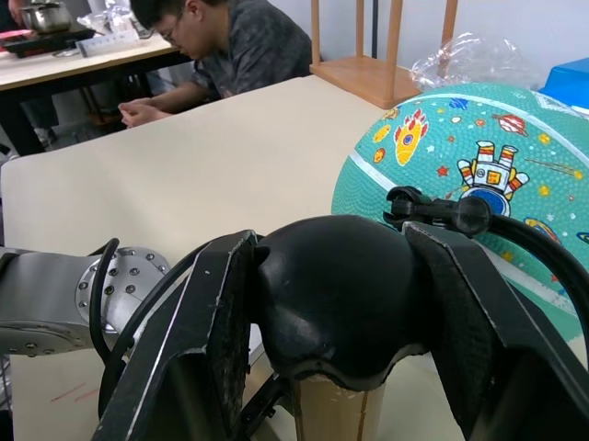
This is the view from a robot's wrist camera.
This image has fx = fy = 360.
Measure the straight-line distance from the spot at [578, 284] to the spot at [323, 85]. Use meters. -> 0.76 m
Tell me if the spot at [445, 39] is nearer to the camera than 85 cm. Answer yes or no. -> Yes
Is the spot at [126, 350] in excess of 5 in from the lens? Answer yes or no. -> Yes
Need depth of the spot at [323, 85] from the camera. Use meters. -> 0.79 m
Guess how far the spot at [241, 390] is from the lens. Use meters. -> 0.07 m
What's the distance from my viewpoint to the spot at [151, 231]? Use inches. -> 16 in
